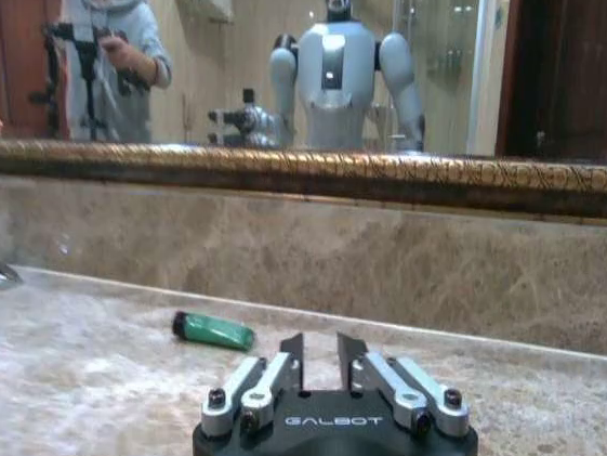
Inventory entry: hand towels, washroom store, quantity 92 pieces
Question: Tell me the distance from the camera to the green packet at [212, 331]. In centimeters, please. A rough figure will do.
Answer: 43 centimetres.

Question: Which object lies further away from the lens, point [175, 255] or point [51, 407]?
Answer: Point [175, 255].

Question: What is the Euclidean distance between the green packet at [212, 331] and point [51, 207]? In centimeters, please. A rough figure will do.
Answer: 40 centimetres.

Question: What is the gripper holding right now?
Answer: The gripper is not holding anything; the space between its fingers is empty.

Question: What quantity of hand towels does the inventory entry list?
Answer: 92 pieces

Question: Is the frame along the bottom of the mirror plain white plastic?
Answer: No, the mirror's frame is gold and dark brown with a decorative pattern.

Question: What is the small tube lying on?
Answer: The small tube is lying on the marble-patterned countertop.

